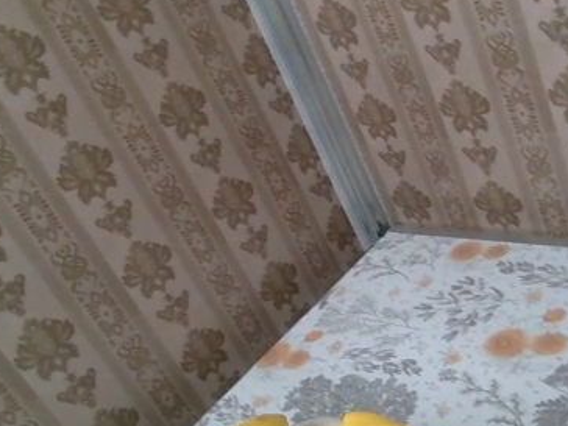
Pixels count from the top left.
Judge whether the point at (534, 375) lies more than 0.8 metres away from the camera.
a) No
b) Yes
a

Work out how far the point at (36, 353) is from the camera's viewpoint.
a) 0.331 metres
b) 0.660 metres
b

Report the point-to-point distance between the point at (83, 237) and the point at (333, 3).
a) 0.412 metres
b) 0.283 metres
c) 0.598 metres
d) 0.869 metres
a

Tell me how much more distant the point at (234, 211) is than the point at (83, 237).
a) 0.258 metres
b) 0.119 metres
b

In this picture, how far from the camera is the point at (139, 106)?
a) 0.718 metres
b) 0.329 metres
a

is the point at (333, 3) further away than 0.3 metres from cam
a) Yes
b) No
a

